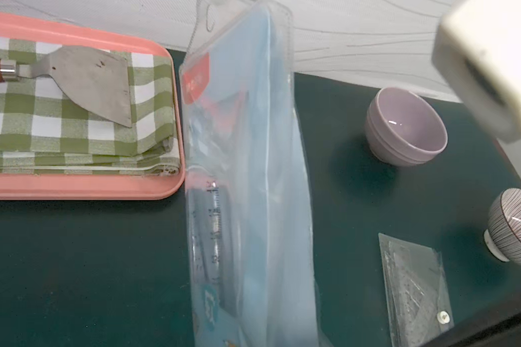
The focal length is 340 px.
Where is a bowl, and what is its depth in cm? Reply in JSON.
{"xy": [399, 114], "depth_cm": 49.0}
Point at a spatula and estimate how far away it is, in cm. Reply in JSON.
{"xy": [88, 71], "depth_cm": 35.1}
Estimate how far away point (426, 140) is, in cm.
47.3
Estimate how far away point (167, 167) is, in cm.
34.3
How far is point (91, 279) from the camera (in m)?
0.281
